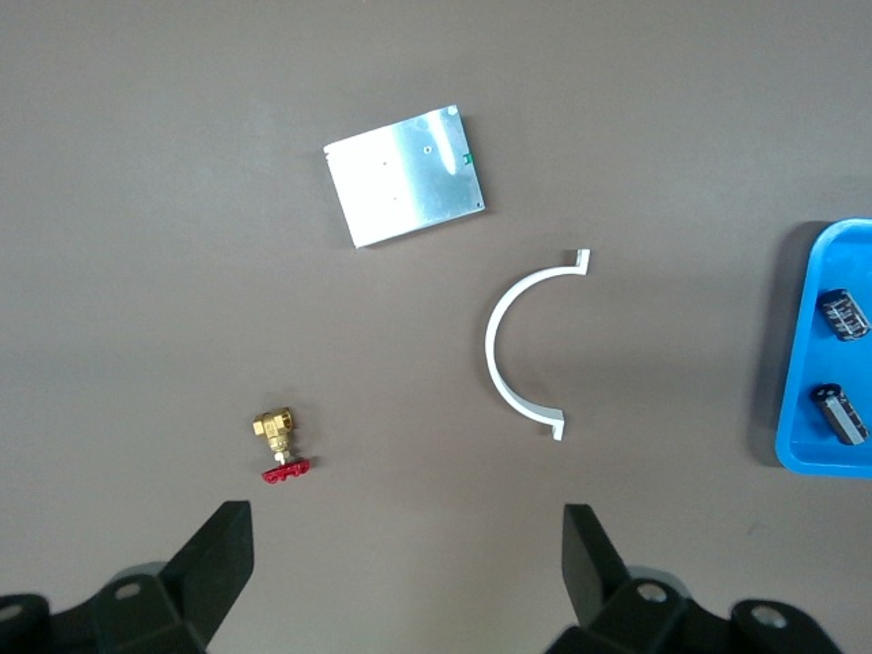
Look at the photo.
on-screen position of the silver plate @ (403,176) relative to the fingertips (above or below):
Above
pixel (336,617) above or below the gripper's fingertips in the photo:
Below
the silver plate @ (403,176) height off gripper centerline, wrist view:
Up 17.9 cm
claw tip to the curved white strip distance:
40.9 cm
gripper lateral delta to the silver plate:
Left 2.4 cm
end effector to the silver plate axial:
34.9 cm
